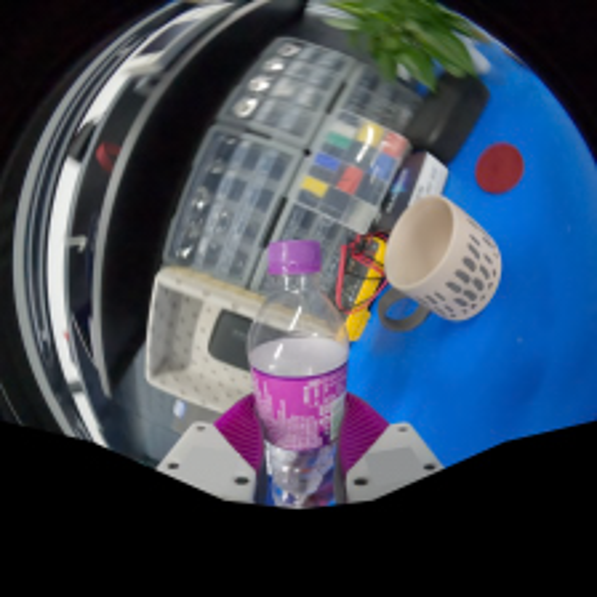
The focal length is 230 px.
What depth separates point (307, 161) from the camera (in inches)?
14.04

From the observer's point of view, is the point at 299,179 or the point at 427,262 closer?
the point at 427,262

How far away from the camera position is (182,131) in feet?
1.050

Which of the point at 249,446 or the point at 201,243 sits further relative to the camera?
the point at 201,243

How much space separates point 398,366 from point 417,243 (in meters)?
0.154

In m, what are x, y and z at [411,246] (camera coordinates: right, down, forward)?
(0.118, -0.054, 0.221)

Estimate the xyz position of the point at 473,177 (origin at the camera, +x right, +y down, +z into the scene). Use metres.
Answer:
(0.235, -0.163, 0.213)

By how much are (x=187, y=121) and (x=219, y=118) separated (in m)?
0.080

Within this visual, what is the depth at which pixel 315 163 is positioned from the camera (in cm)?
33.0

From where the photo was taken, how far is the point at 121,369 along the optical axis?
0.416m

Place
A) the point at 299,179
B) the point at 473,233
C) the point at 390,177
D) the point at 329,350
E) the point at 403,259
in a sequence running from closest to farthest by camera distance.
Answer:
the point at 329,350, the point at 473,233, the point at 403,259, the point at 390,177, the point at 299,179

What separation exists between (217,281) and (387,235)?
0.993ft

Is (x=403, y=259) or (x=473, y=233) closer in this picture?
(x=473, y=233)

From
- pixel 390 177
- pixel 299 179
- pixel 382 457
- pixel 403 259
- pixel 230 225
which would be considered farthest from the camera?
pixel 230 225

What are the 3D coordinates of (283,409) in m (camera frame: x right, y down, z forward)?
(-0.007, 0.054, 0.103)

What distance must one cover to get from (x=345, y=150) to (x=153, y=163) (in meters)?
0.323

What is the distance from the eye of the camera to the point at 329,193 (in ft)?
1.113

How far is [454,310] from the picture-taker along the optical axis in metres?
0.176

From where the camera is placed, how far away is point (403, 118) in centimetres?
33.1

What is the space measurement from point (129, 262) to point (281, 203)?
1.021 feet

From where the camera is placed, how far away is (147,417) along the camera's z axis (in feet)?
2.600

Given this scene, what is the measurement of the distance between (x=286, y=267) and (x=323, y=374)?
0.169ft

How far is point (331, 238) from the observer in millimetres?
421
